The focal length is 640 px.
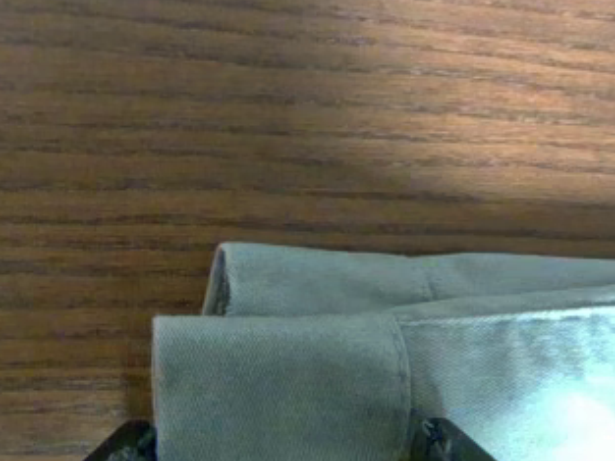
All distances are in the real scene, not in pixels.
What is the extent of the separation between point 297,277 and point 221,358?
23 millimetres

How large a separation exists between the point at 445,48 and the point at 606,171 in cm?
4.7

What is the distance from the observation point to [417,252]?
13.3cm

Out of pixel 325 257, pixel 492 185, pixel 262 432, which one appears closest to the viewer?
pixel 262 432

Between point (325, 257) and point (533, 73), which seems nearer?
point (325, 257)

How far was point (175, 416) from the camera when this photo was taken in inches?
3.65

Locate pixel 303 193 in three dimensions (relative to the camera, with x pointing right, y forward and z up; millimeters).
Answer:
(-1, 127, 7)

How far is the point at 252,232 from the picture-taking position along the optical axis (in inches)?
4.88

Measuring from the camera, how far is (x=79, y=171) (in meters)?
0.115

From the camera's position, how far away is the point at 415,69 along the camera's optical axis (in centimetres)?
13.4

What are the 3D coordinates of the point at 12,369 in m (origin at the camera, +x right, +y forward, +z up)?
(-0.052, 0.112, -0.025)

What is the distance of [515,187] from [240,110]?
62 mm

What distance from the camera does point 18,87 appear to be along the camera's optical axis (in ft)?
0.370

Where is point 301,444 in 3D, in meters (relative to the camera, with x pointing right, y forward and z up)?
(-0.001, 0.098, -0.033)

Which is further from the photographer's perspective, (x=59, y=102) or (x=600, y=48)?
(x=600, y=48)

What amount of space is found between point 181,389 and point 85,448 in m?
0.035

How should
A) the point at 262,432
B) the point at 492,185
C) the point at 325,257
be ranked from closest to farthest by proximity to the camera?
the point at 262,432 → the point at 325,257 → the point at 492,185

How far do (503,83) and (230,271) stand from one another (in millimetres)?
75

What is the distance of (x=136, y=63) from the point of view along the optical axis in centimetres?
11.8

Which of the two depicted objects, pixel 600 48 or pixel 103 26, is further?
pixel 600 48

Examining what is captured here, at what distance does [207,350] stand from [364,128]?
59 mm

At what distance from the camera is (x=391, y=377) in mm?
102

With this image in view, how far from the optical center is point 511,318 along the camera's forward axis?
11.2cm
